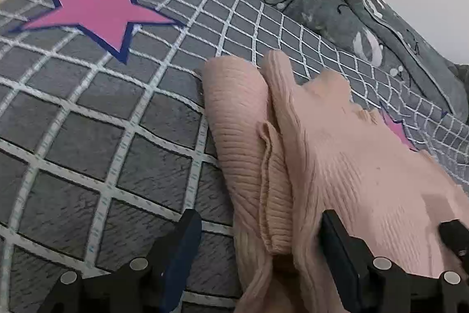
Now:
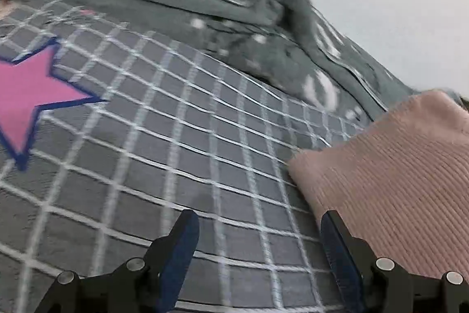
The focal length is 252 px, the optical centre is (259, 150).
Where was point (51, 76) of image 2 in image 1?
[136, 4]
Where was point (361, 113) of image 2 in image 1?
[403, 71]
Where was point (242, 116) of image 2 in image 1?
[304, 58]
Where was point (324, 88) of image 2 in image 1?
[371, 44]
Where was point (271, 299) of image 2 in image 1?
hidden
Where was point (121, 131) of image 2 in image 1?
[208, 49]
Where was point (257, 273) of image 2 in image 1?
hidden
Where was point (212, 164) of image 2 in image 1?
hidden
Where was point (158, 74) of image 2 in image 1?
[230, 15]
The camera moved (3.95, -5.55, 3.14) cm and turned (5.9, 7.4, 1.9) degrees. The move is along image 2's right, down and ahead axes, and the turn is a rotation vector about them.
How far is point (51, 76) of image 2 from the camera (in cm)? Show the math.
Match in image 1: (136, 4)
Lens distortion: too large to triangulate
Depth ≈ 17.6 cm
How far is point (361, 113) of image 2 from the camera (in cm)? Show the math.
Match in image 1: (403, 71)
Lens distortion: too large to triangulate
Depth ≈ 53.4 cm
